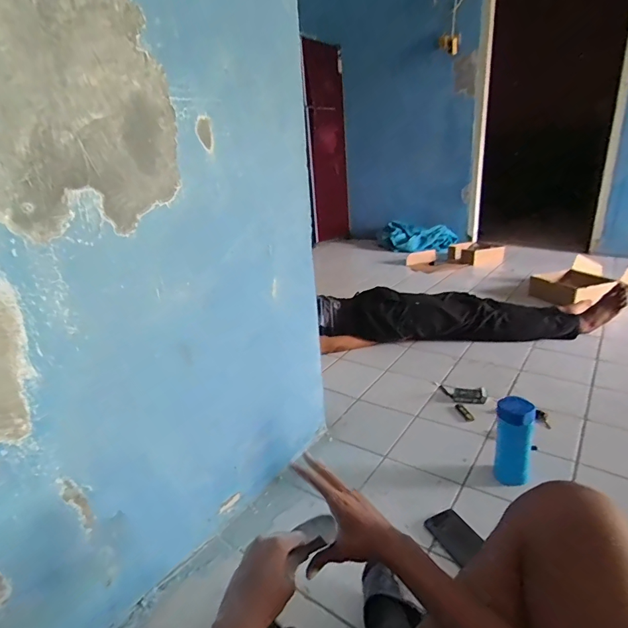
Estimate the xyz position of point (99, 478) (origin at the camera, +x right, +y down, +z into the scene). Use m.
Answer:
(-0.352, 0.270, 0.661)

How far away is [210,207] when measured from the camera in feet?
2.450

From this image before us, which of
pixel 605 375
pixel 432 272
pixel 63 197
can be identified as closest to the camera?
pixel 63 197

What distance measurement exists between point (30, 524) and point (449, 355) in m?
1.395

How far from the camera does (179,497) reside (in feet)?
2.648

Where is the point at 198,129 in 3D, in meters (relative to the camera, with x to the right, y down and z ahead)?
(-0.199, -0.317, 0.694)

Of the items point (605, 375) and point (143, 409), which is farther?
point (605, 375)

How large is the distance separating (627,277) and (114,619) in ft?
7.681

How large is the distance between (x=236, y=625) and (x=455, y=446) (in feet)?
2.546

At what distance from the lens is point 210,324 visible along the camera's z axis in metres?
0.802

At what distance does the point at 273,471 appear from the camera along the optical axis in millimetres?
1018

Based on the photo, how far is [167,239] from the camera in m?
0.688

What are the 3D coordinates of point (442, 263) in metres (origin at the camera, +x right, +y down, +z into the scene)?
(0.904, -0.351, 2.831)

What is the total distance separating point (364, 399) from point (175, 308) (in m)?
0.829

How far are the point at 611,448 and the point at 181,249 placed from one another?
1.116 metres

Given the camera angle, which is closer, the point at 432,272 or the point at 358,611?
the point at 358,611

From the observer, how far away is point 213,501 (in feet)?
2.911

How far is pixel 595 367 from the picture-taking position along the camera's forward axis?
56.18 inches

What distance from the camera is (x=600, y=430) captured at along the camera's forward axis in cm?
104.1

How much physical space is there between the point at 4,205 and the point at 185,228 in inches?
10.47

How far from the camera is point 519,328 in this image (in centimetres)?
157.6

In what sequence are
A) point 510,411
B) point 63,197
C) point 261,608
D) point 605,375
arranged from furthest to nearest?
point 605,375 > point 510,411 > point 63,197 > point 261,608
